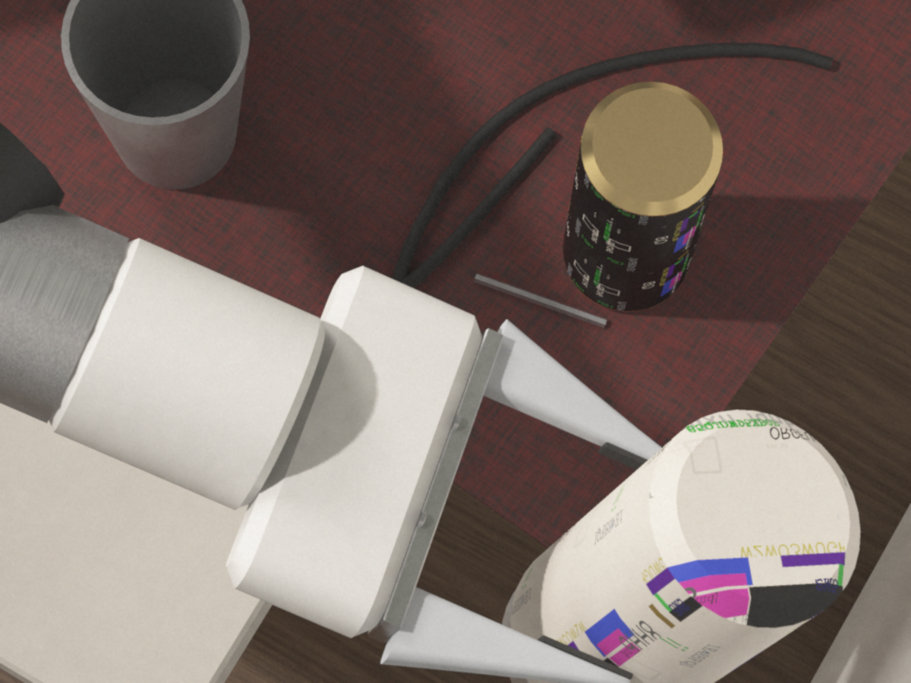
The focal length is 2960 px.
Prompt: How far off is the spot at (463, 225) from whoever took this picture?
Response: 1.22 meters

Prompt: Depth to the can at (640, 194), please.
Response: 1.09 meters

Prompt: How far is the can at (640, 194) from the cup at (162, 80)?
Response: 0.25 meters

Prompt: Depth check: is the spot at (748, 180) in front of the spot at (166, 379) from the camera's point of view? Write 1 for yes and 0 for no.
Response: 0

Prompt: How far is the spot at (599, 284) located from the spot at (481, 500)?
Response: 0.10 meters

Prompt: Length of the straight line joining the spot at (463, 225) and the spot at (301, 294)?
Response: 0.07 meters

